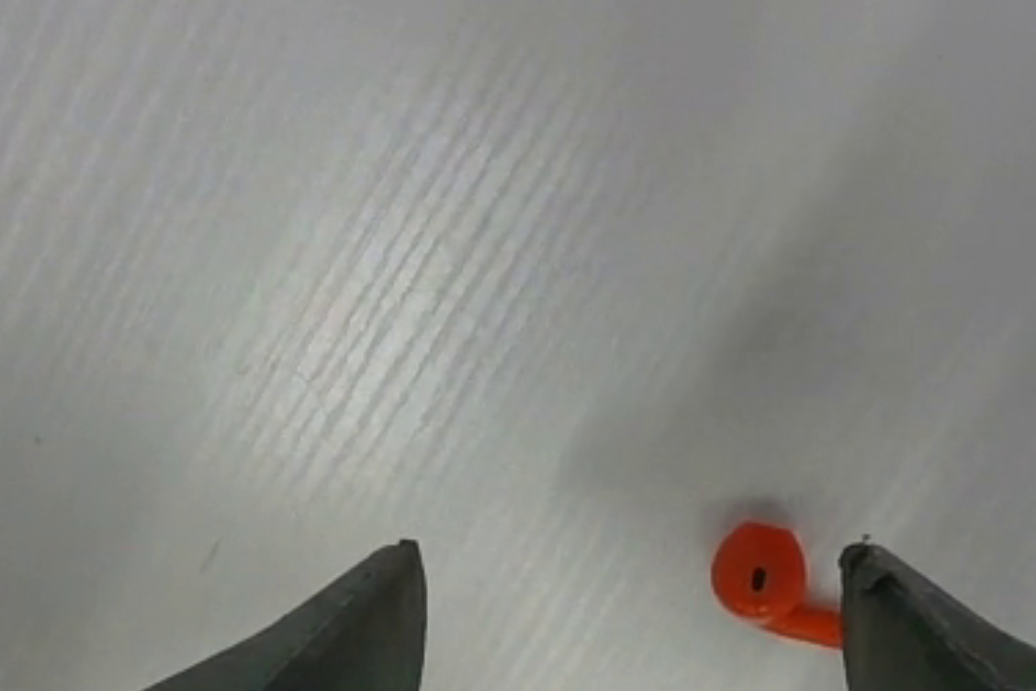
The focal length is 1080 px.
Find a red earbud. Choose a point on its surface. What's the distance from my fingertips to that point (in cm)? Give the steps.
Where the fingertips would meet: pixel (631, 565), depth: about 14.9 cm
Red earbud: pixel (759, 565), depth: about 17.6 cm
Ahead = object depth - fingertip depth = 17.6 - 14.9 = 2.7 cm
Right of the fingertips: about 2.1 cm
Down from the fingertips: about 0.3 cm
Distance = sqrt(ahead^2 + right^2 + down^2) = sqrt(2.7^2 + 2.1^2 + 0.3^2) = 3.4 cm
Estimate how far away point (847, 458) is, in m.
0.18
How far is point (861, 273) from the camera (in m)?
0.17
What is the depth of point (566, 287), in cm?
17.7
